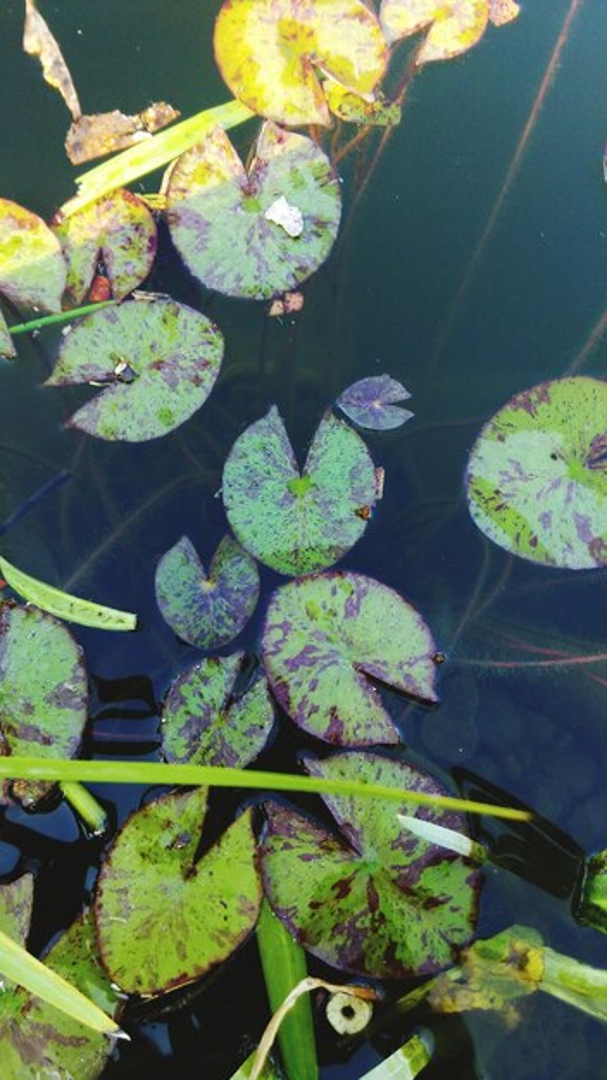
Q: Teleop here, how wide is the green grass blade seen at 152,154 so I can set the jaws? In cm, please. Return JSON.
A: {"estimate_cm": 2.2}
